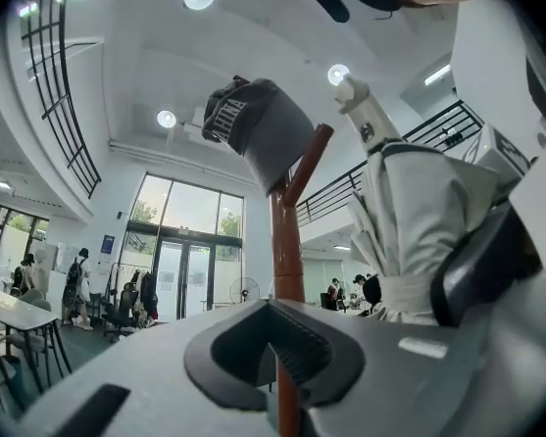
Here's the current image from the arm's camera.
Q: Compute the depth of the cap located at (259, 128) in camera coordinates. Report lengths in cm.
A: 16.6 centimeters
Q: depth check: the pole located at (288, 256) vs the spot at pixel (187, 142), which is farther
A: The spot at pixel (187, 142)
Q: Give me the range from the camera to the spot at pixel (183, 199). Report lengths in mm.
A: 3759 millimeters
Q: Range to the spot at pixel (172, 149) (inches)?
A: 140.6 inches
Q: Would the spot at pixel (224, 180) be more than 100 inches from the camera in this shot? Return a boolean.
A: True
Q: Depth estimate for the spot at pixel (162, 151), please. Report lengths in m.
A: 3.449 meters
